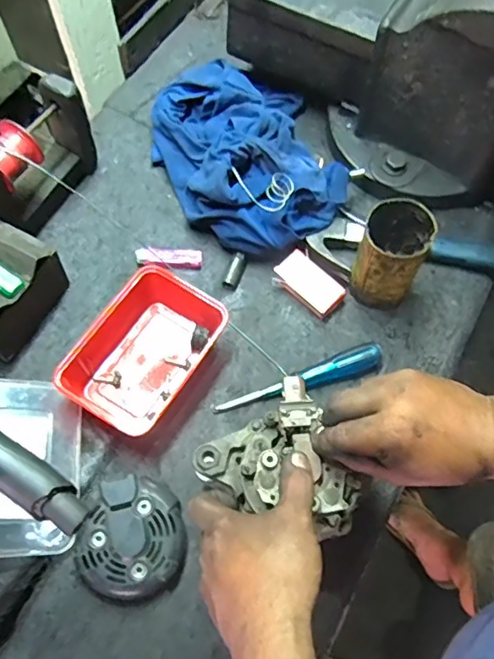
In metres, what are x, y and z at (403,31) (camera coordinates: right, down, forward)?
(0.164, -0.311, 0.593)

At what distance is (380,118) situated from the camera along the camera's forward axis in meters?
0.70

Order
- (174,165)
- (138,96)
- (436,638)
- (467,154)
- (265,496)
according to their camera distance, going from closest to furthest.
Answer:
(265,496), (467,154), (174,165), (138,96), (436,638)

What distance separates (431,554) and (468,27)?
107.3cm

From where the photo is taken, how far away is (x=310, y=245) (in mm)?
673

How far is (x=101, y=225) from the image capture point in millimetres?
707

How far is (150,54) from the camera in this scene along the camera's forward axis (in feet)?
2.77

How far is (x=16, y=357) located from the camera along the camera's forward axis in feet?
2.05

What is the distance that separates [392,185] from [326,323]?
0.20m

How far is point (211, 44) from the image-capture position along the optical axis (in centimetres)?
85.8

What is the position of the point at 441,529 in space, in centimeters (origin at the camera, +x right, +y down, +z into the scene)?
(43.8, 45.2, 120.2)

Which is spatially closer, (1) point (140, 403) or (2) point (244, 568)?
(2) point (244, 568)

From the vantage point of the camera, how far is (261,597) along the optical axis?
1.169 ft

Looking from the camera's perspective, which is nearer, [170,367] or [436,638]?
[170,367]

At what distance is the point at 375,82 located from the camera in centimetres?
66.2

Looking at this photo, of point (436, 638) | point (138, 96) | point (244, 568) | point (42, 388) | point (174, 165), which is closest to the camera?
point (244, 568)

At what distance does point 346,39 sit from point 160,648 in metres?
0.69

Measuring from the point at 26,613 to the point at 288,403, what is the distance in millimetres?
334

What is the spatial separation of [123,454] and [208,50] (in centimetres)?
61.4

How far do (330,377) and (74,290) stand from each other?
320 millimetres

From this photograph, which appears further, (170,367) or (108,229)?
(108,229)

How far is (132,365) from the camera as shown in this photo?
24.52 inches

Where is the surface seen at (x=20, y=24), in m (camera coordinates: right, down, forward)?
(-0.433, -0.581, 1.107)
